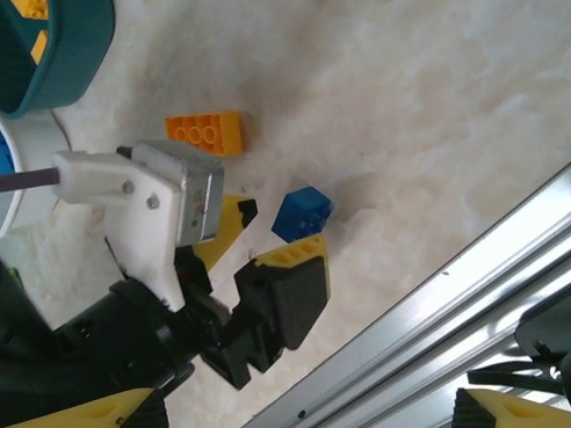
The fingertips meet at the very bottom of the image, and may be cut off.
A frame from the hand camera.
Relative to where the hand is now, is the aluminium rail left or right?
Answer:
Right.
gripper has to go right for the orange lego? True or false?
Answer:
False.
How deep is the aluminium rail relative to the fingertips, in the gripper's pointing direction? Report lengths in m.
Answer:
Approx. 0.169 m.
